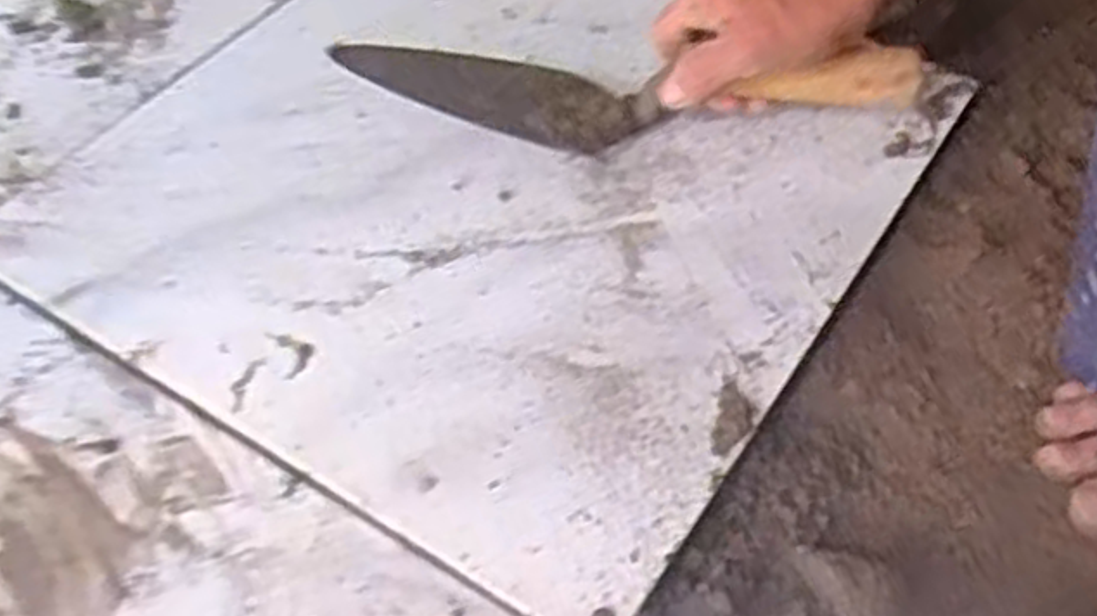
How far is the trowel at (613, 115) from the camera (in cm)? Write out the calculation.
Endpoints: (342, 68), (923, 68)
Real span ≈ 31.2 cm
Span in pixels = 923 - 342 = 581 px
Focal length ≈ 1120 px
Depth = focal length · real span / span in pixels = 1120 · 31.2 / 581 = 60.1 cm
